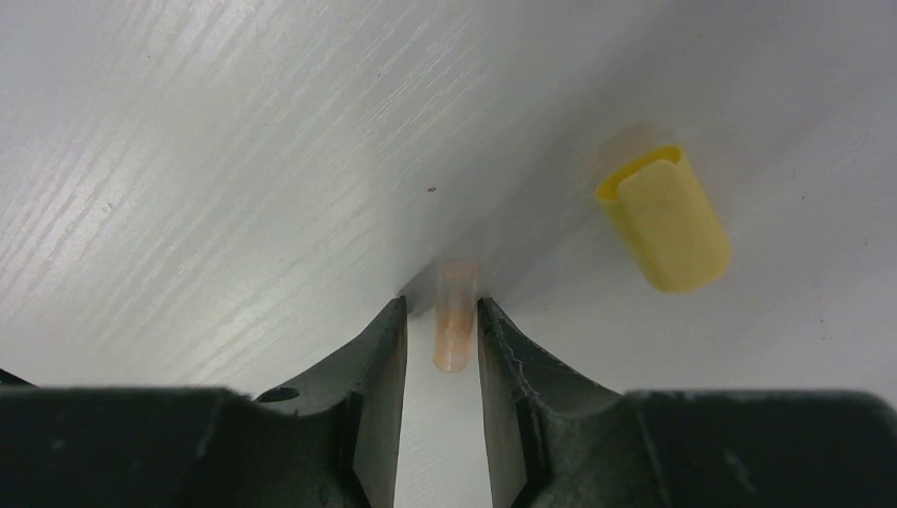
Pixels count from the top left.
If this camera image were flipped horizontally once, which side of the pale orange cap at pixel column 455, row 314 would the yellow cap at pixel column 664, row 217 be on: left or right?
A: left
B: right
A

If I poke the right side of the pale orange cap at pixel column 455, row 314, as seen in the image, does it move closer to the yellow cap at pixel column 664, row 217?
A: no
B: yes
A

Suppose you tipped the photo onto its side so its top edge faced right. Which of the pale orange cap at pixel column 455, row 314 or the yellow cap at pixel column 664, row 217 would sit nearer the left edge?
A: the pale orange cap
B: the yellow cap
A

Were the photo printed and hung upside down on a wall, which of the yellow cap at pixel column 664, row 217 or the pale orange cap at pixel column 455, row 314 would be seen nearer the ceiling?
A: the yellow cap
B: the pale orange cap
B

